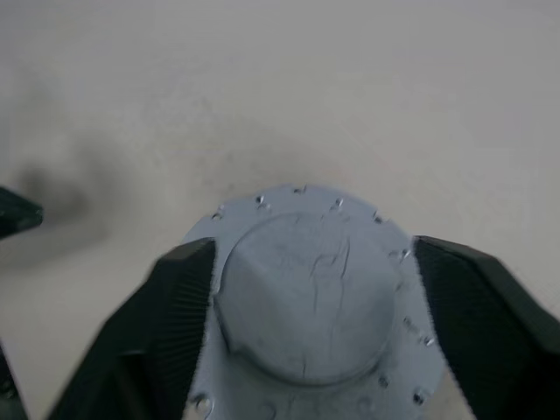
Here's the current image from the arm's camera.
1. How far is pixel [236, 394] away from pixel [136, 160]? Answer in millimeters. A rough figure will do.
Around 155 mm
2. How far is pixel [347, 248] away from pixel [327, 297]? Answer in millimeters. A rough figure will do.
Around 18 mm
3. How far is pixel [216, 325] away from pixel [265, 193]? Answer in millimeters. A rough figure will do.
Around 48 mm
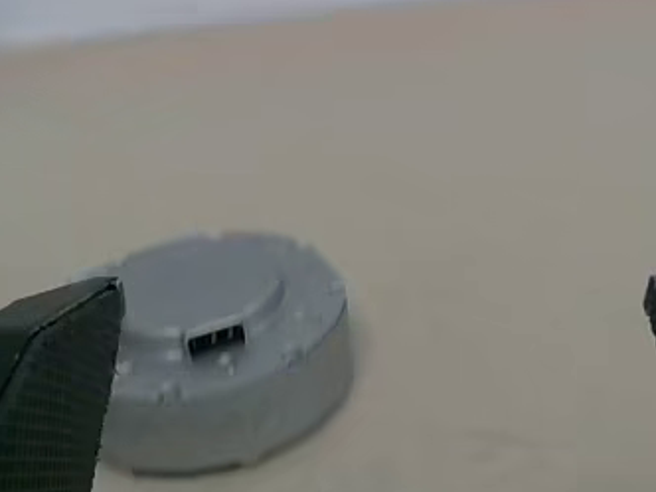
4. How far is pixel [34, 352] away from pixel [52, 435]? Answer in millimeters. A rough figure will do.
Around 9 mm
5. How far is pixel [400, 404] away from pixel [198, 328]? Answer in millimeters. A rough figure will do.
Around 58 mm
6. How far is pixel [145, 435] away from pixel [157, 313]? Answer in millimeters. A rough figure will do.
Around 31 mm
